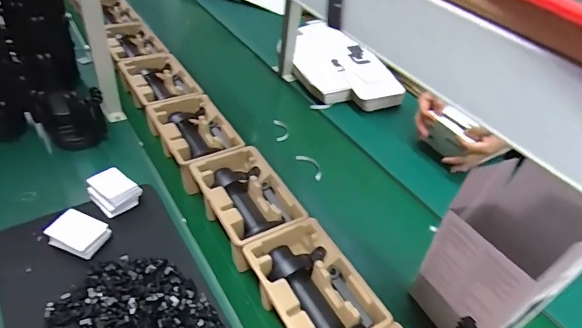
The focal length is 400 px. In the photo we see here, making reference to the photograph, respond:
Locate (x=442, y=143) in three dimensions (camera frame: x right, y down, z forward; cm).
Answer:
(43.1, -5.9, 112.8)

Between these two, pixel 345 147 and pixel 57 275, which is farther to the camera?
pixel 345 147

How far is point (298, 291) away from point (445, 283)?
244 millimetres

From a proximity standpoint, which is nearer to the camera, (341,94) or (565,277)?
(565,277)

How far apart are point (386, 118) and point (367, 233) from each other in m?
0.444

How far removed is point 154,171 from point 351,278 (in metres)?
0.628

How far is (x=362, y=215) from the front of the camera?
4.852 feet

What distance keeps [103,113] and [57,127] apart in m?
0.109

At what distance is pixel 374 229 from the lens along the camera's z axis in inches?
57.65

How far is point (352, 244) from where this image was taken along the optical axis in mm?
1495

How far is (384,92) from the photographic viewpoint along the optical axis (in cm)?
127.2

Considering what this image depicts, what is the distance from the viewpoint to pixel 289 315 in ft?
1.939

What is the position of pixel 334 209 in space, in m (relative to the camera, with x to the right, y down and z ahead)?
(0.164, 0.170, 1.495)

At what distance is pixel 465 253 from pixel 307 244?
0.259 m

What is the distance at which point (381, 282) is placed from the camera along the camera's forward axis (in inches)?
60.85

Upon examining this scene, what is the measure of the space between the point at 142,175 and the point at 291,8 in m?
0.632

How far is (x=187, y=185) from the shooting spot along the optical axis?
86.2 cm

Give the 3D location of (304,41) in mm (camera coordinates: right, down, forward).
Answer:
(47, -430, 1390)

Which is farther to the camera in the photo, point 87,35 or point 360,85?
point 87,35

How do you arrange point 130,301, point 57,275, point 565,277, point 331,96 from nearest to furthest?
point 565,277, point 130,301, point 57,275, point 331,96

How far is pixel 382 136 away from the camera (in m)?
1.341

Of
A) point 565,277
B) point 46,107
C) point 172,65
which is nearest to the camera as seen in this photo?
point 565,277

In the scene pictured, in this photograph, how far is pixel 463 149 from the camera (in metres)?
0.950
